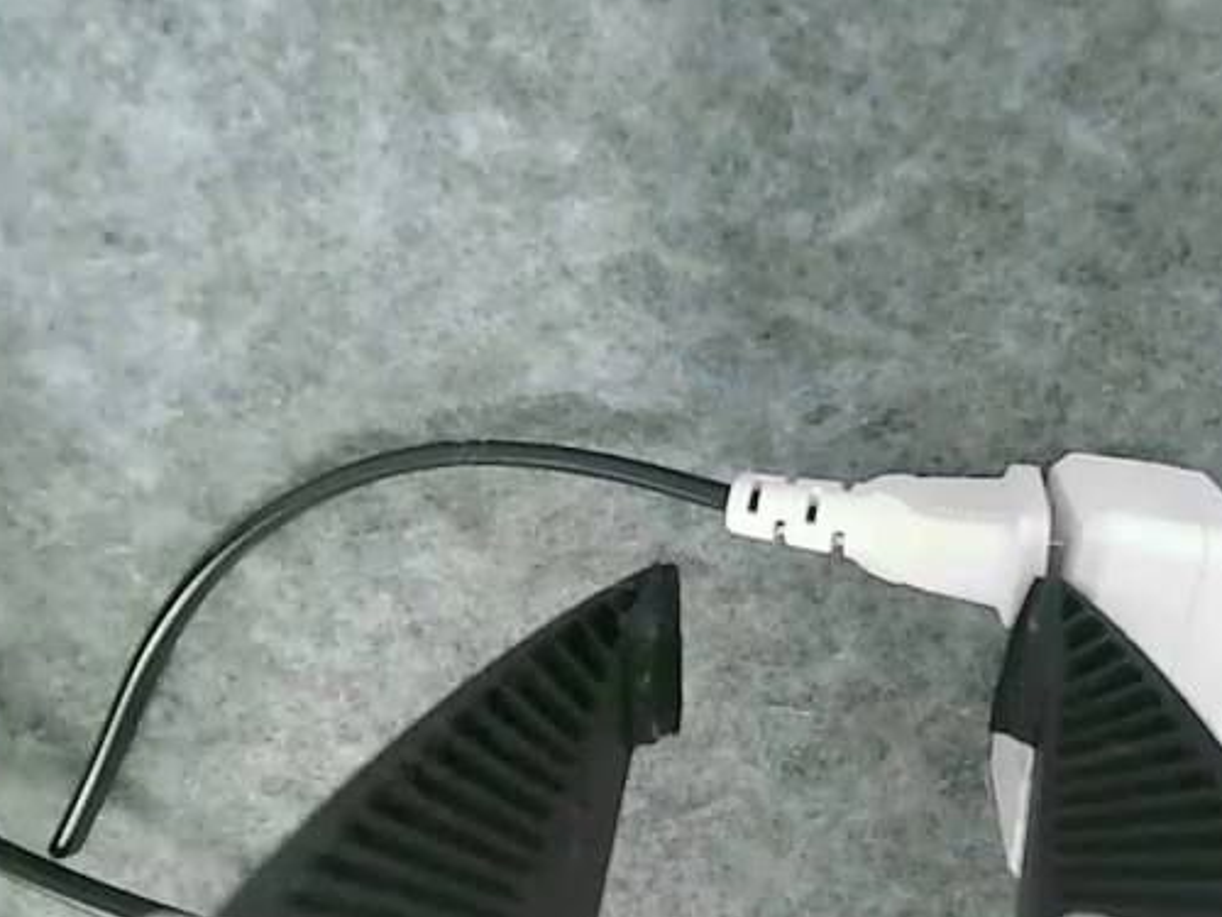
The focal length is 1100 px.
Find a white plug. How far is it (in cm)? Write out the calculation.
Pixel: (910, 529)
Edge pixels: (780, 544), (1044, 544)
Apparent size = 1044 - 780 = 264 px
Actual size ~ 3.3 cm
Distance from the camera = focal length * actual size / apparent size = 1100 * 3.3 / 264 = 13.8 cm
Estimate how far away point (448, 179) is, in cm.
13.7
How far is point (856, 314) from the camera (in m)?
0.139
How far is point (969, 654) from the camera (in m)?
0.153
